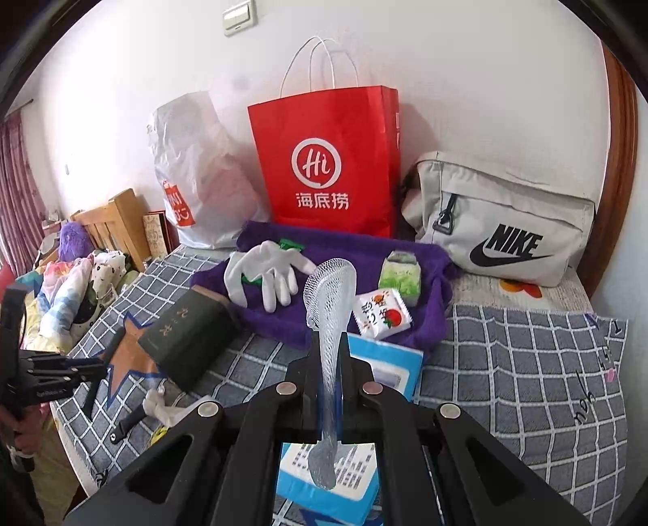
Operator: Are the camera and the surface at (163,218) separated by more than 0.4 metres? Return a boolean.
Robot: True
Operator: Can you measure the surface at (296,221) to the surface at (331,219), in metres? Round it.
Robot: 0.07 metres.
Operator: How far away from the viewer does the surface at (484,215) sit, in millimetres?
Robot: 298 millimetres.
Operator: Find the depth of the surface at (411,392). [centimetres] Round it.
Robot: 18 centimetres.
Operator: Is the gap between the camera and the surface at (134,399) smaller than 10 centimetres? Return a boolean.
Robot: False
